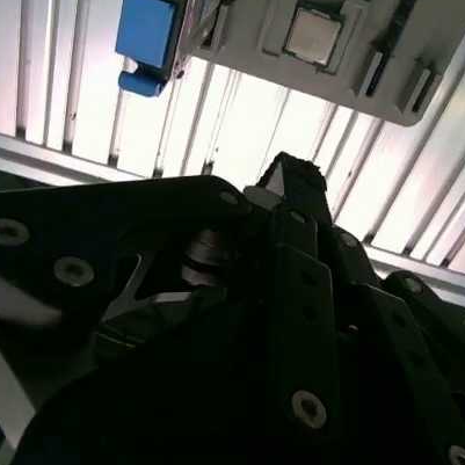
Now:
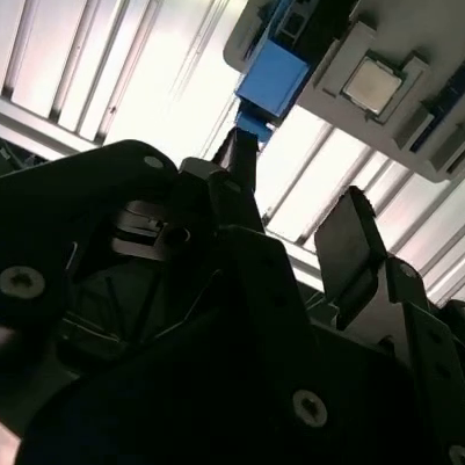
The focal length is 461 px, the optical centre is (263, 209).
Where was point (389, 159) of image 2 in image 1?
[353, 111]
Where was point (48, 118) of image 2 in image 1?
[15, 136]
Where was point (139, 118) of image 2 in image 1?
[101, 120]
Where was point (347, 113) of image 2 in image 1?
[295, 70]
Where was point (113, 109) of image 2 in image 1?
[74, 116]
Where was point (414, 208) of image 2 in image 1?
[397, 156]
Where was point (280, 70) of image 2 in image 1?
[147, 18]
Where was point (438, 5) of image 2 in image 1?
out of view
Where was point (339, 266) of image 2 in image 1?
moved
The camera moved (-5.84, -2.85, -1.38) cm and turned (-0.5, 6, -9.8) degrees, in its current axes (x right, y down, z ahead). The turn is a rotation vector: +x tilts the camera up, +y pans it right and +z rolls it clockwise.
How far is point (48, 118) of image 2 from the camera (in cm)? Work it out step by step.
Match in image 1: (15, 136)
Lens distortion: small
Corrected for the turn = (15, 136) rotated by (0.5, -6, 9.8) degrees = (-34, 79)
Parallax in x = -34 - 48 = -82 px
Pixels from centre = -34 - 263 = -297 px
Depth = (focal length * move right - pixels from centre * move ahead) / parallax = (461 * (-5.84) - (-297) * (-1.38)) / (-82) = (-2692.24 - 409.86) / (-82) = -3102.1 / (-82) = 37.8 cm
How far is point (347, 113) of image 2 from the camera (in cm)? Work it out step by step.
Match in image 1: (295, 70)
Lens distortion: small
Corrected for the turn = (295, 70) rotated by (0.5, -6, 9.8) degrees = (270, 70)
Parallax in x = 270 - 347 = -77 px
Pixels from centre = 270 - 263 = 7 px
Depth = (focal length * move right - pixels from centre * move ahead) / parallax = (461 * (-5.84) - 7 * (-1.38)) / (-77) = (-2692.24 - (-9.66)) / (-77) = -2682.58 / (-77) = 34.8 cm
